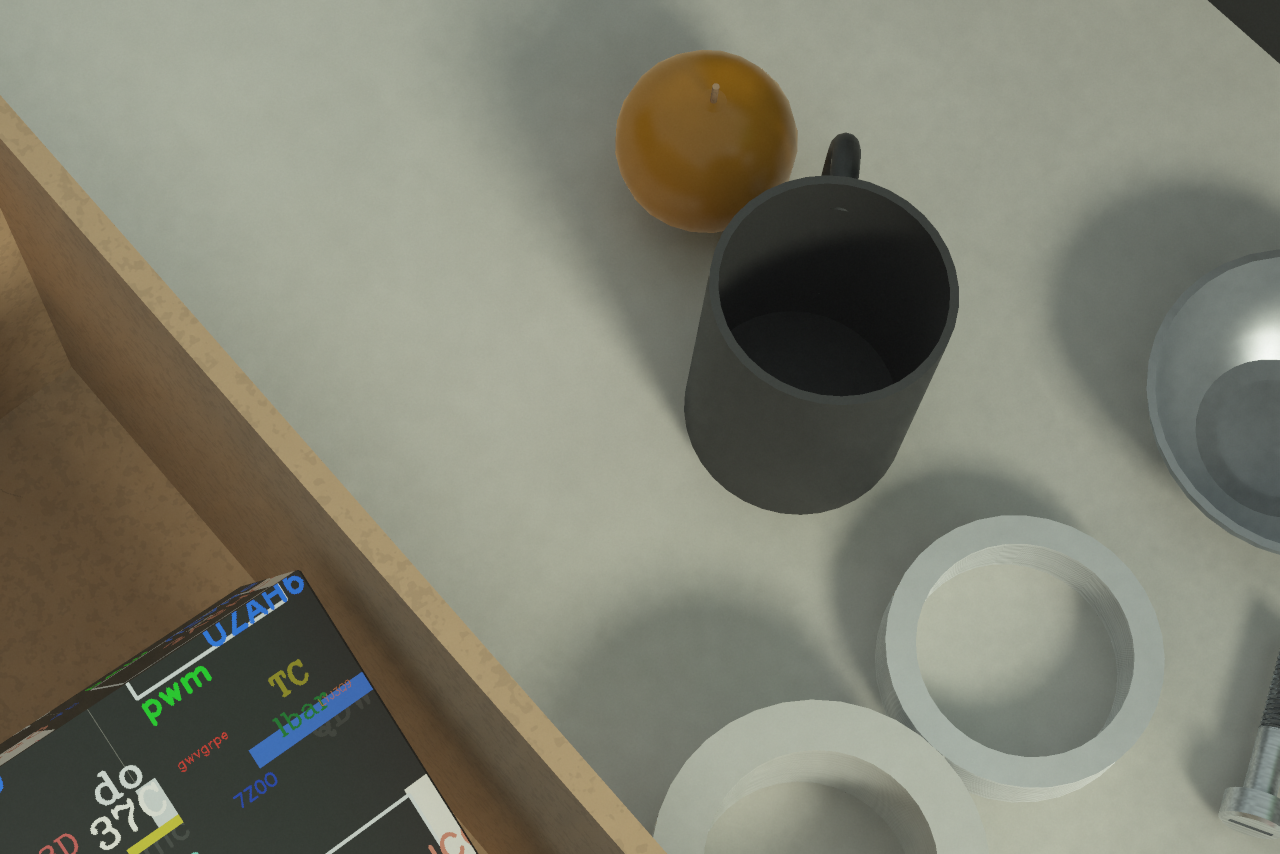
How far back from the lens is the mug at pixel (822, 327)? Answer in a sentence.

The mug at pixel (822, 327) lies at roughly 859 mm from the camera.

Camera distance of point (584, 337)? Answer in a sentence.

Point (584, 337) sits 857 mm from the camera.

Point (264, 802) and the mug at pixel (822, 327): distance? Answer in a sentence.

Going straight from point (264, 802) to the mug at pixel (822, 327) covers 328 mm.

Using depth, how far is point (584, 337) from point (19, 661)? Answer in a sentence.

A string stretched from point (584, 337) to point (19, 661) would measure 232 mm.

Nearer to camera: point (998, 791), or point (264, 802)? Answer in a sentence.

Out of point (998, 791) and point (264, 802), closest to the camera is point (264, 802).

